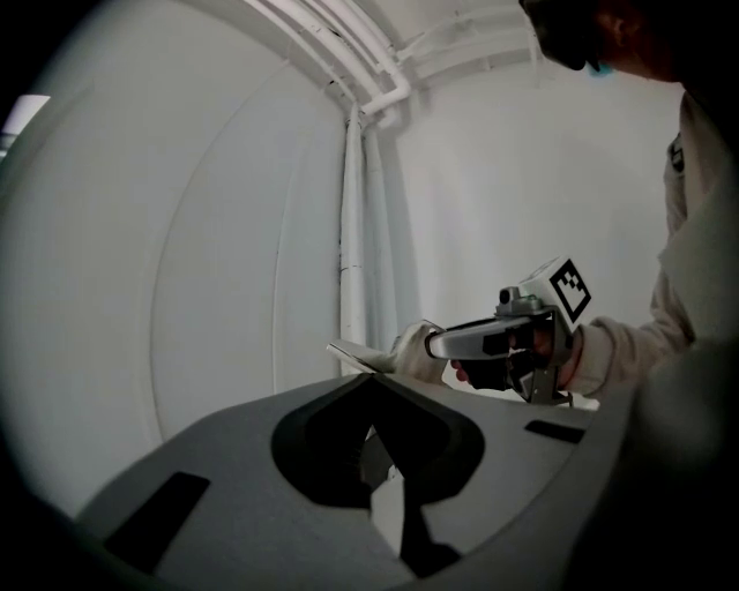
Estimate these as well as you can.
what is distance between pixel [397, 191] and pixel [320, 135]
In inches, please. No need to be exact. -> That's roughly 24 inches.
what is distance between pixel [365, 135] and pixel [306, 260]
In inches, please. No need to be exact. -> That's roughly 46 inches.
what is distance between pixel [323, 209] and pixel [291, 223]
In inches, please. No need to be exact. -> That's roughly 7 inches.
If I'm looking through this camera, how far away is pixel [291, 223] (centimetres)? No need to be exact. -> It's 48 centimetres away.
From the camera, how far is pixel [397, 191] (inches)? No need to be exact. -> About 42 inches.
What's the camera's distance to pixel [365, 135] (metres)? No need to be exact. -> The depth is 1.00 metres.
